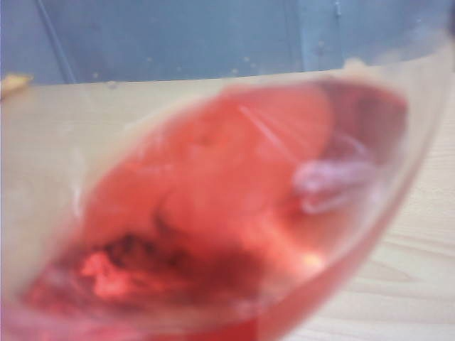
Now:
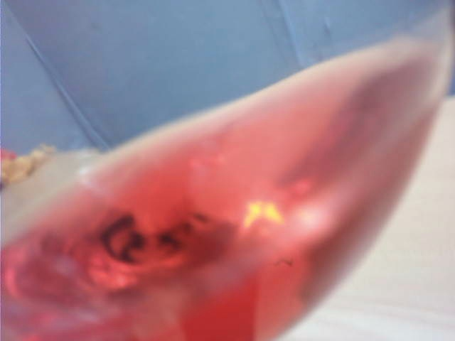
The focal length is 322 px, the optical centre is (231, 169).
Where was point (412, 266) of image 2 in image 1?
[432, 203]
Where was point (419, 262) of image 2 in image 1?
[440, 200]
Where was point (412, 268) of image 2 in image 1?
[432, 205]
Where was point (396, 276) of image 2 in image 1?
[413, 210]
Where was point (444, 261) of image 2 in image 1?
out of view
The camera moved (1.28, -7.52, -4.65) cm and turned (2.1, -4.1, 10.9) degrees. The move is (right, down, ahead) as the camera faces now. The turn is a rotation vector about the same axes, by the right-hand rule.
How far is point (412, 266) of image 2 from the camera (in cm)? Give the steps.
In image 1: (432, 203)
Lens distortion: small
Without the rotation = (432, 203) rotated by (-2.1, 4.1, -10.9) degrees = (470, 174)
Parallax in y = 174 - 266 = -92 px
Pixels from centre = 174 - 169 = 5 px
Depth = (focal length × move down - pixels from centre × move ahead) / parallax = (322 × (-7.52) - 5 × (-4.65)) / (-92) = (-2421.44 - (-23.25)) / (-92) = -2398.19 / (-92) = 26.1 cm
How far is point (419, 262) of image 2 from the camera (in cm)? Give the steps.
In image 1: (440, 200)
Lens distortion: small
Without the rotation = (440, 200) rotated by (-2.1, 4.1, -10.9) degrees = (478, 169)
Parallax in y = 169 - 262 = -93 px
Pixels from centre = 169 - 169 = 0 px
Depth = (focal length × move down - pixels from centre × move ahead) / parallax = (322 × (-7.52) - 0 × (-4.65)) / (-93) = (-2421.44 - 0) / (-93) = -2421.44 / (-93) = 26.0 cm
